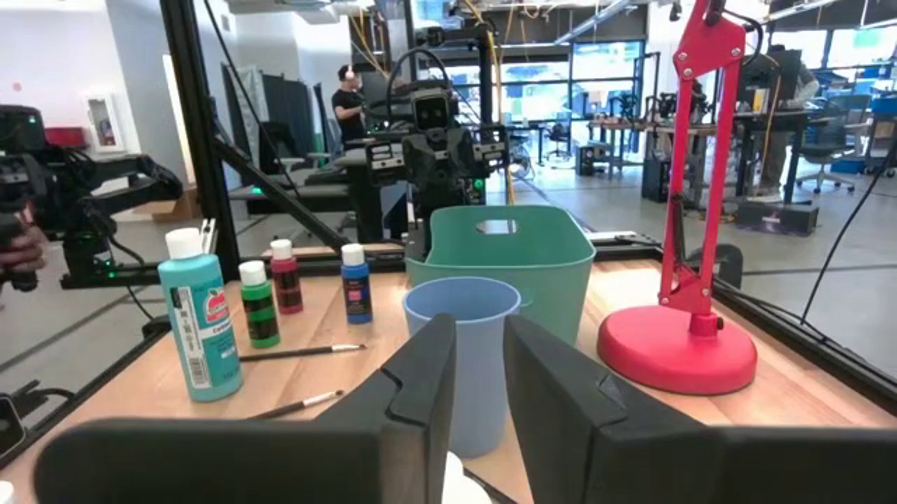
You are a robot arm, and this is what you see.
Q: Would cropping away the left half of this picture keep the blue paint bottle @ (191, 270) in view?
A: No.
Q: If this photo were flipped horizontally, which side of the white cap @ (182, 240) would the blue cup appear on, right or left?
A: Left.
Q: Suppose the robot wants the white cap @ (182, 240) to leave its view as fast as possible. Should it rotate the camera right or left?
A: Right.
Q: Suppose an object were set at the exact midpoint of the blue cup and the blue paint bottle @ (191, 270). Would it show up left of the blue cup in the image?
A: Yes.
